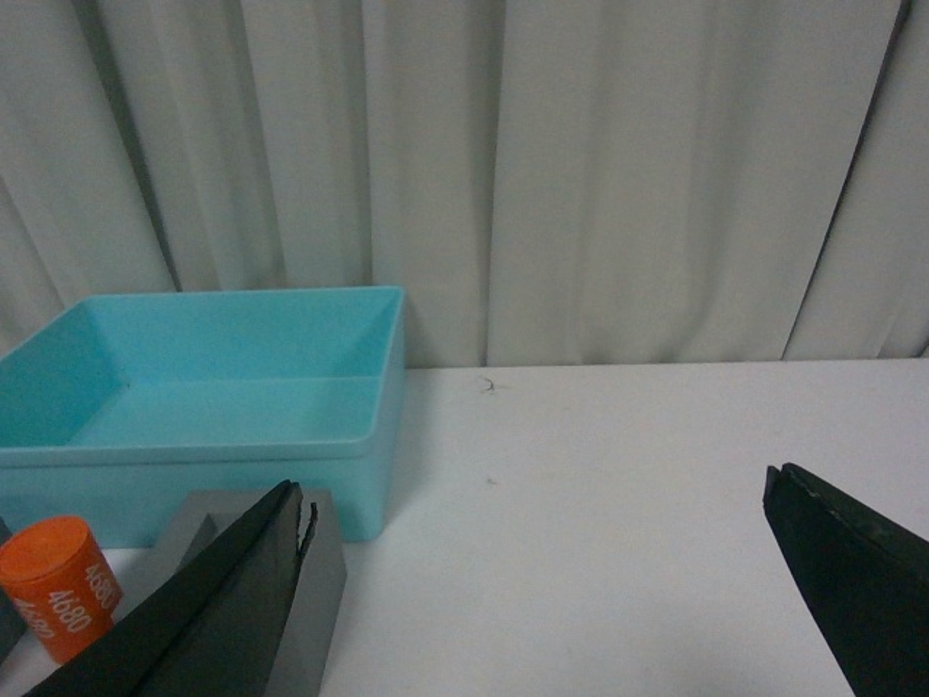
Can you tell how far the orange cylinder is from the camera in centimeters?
31.0 centimeters
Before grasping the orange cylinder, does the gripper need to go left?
yes
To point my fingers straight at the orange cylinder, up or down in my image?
down
